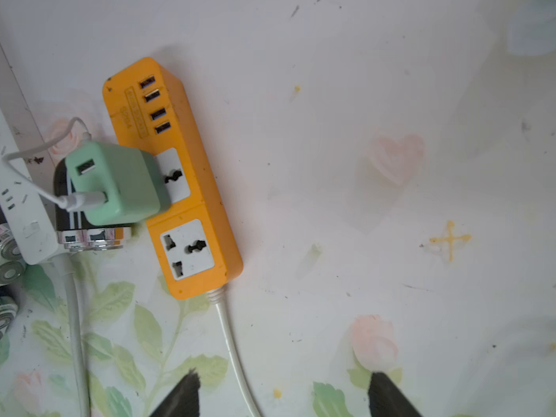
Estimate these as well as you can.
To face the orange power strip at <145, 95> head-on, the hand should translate 4.0 inches left and 3.4 inches up.
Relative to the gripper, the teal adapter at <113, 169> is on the left.
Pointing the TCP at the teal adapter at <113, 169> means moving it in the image up.
